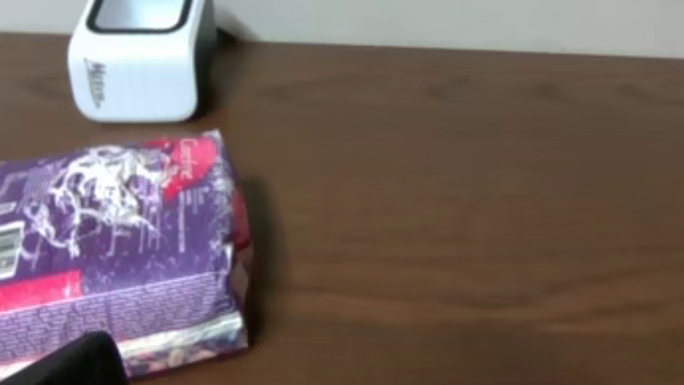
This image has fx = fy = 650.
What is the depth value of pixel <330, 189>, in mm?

420 mm.

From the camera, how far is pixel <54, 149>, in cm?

47 cm.

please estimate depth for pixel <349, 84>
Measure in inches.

21 in.

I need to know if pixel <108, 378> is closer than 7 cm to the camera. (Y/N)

N.

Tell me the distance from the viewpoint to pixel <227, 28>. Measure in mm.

623 mm.

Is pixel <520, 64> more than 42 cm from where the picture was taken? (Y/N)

Y.

